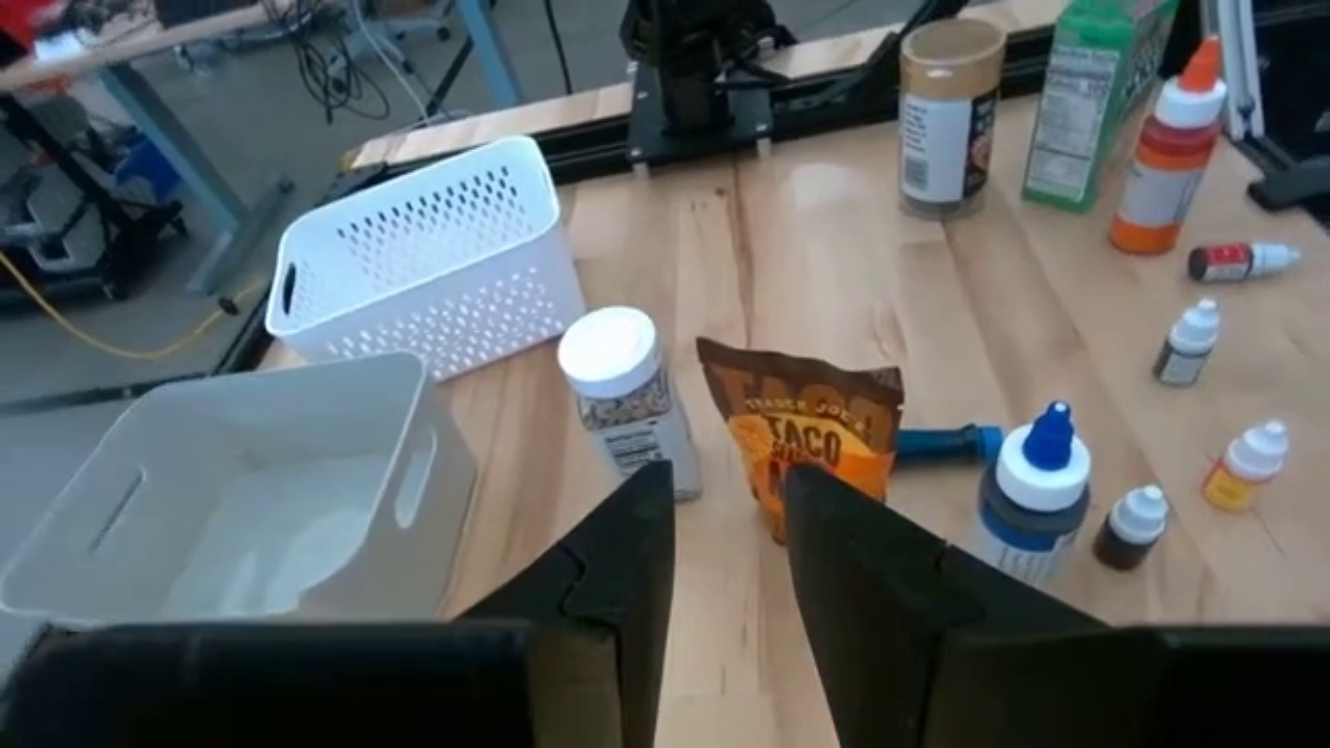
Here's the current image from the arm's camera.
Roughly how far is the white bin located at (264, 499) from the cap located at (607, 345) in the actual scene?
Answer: 28.2 centimetres
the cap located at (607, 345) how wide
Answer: 4.5 centimetres
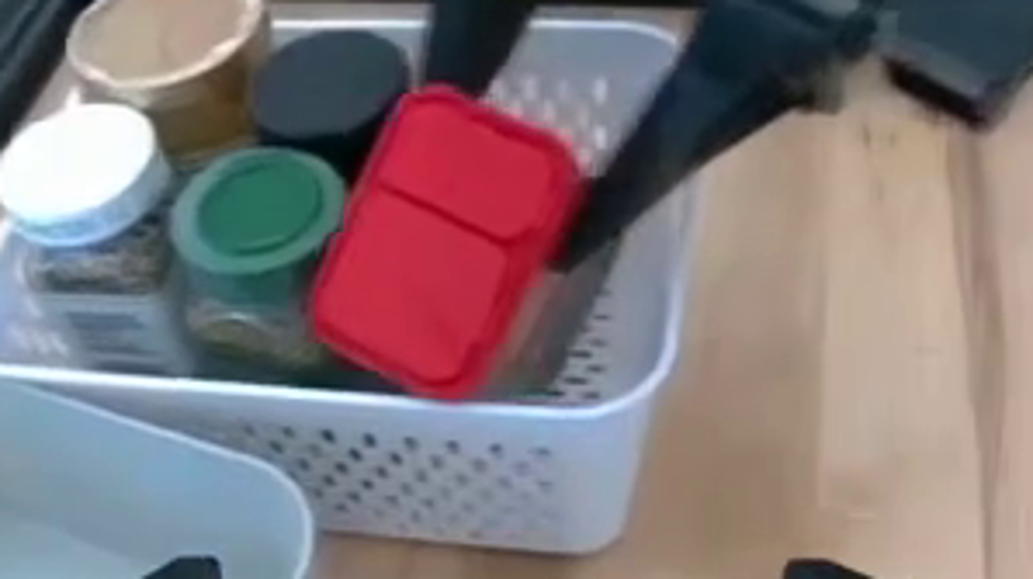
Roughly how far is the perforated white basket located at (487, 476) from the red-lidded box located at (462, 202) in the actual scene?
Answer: 7.5 centimetres
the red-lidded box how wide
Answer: 4.9 centimetres
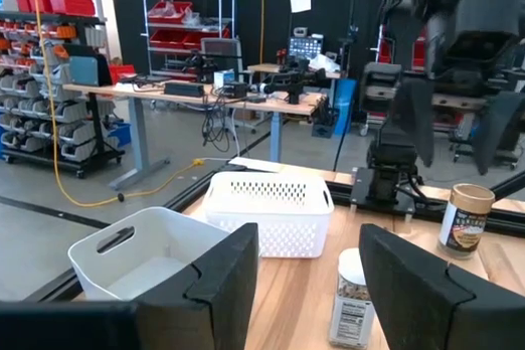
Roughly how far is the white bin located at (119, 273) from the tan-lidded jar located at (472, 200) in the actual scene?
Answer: 51.9 centimetres
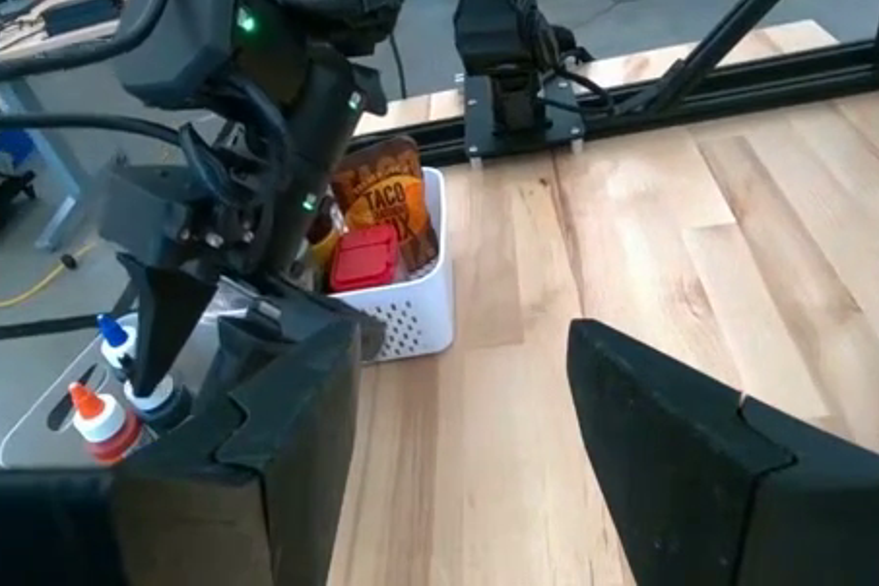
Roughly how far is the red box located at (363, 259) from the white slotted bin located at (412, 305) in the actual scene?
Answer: 5.1 centimetres
